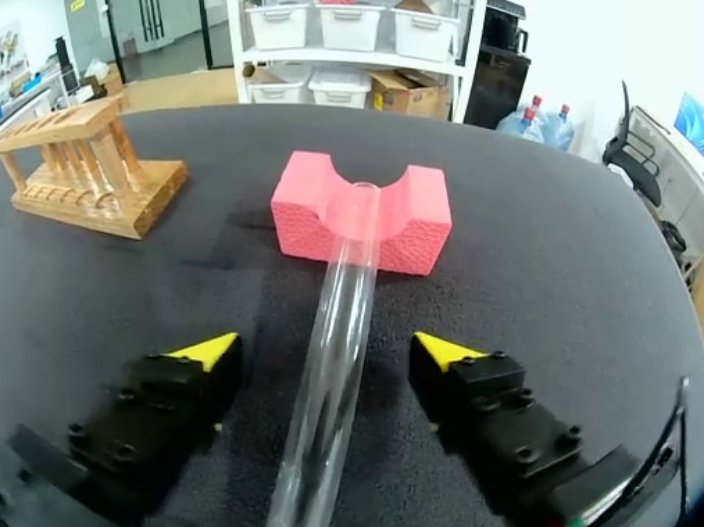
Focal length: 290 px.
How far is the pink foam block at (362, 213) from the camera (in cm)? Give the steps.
Physical span ≈ 8.0 cm
Endpoints: (271, 201), (451, 225)
Span in the image = √((451 - 271)² + (225 - 201)²) = 182 px
Distance = focal length × physical span / span in the image = 290 × 8.0 / 182 = 12.7 cm
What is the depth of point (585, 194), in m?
0.216
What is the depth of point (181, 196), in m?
0.186
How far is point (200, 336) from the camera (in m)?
0.121
